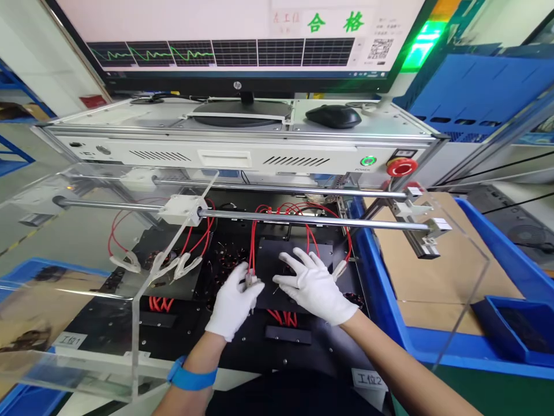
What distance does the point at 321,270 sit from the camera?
1.119ft

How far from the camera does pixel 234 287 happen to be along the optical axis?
12.17 inches

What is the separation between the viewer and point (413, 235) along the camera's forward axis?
306 millimetres

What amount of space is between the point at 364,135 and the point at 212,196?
0.608 meters

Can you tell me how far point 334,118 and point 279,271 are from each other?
1.286 ft

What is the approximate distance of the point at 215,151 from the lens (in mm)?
304

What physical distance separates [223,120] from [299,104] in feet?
0.718

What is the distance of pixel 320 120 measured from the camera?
1.080 feet

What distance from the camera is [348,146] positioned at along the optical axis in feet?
0.987

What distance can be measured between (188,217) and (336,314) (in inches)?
11.59

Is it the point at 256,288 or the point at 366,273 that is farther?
the point at 366,273

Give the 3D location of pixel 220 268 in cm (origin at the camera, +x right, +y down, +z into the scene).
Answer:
(-15.5, 21.6, 47.6)

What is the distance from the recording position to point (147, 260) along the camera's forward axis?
15.94 inches

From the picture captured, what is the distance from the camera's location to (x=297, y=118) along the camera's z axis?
358mm

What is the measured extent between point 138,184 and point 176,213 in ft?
0.482

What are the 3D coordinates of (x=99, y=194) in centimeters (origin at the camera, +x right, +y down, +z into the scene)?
(-42.4, -4.3, 40.9)

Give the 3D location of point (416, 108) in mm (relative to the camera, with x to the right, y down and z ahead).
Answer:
(437, -414, 614)

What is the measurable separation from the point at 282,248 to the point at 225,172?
2.180 feet

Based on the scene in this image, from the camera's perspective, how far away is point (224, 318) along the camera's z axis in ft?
0.860
